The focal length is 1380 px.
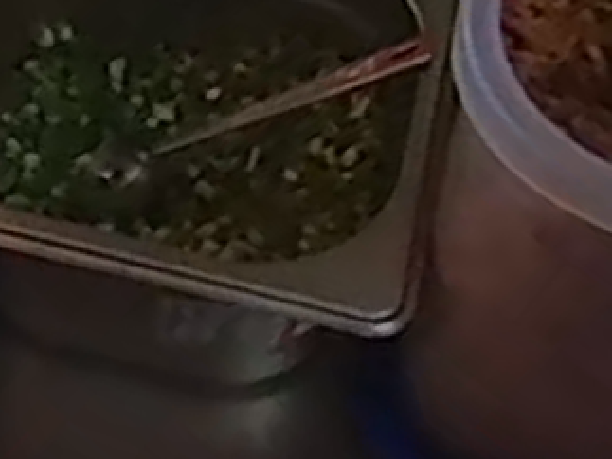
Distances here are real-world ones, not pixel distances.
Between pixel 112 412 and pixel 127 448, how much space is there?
0.047ft

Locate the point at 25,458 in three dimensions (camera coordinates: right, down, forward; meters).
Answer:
(-0.102, 0.084, 0.500)

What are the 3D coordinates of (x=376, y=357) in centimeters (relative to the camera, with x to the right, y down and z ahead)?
(2.2, 4.2, 46.5)

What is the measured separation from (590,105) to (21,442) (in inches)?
9.44

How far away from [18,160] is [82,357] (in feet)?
0.252

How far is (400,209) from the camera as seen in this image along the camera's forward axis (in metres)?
0.460

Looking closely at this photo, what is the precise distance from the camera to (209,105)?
20.72 inches

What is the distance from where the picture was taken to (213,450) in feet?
1.612

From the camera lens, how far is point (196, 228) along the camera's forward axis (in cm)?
49.0

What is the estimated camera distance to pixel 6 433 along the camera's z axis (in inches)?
19.67

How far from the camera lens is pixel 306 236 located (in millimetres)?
472

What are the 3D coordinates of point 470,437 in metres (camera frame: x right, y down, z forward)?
(0.053, 0.068, 0.467)

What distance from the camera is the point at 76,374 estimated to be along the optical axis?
49.4 centimetres

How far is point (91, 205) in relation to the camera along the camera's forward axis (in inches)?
19.78

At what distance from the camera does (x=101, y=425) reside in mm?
496

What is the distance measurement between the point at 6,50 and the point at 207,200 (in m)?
0.097
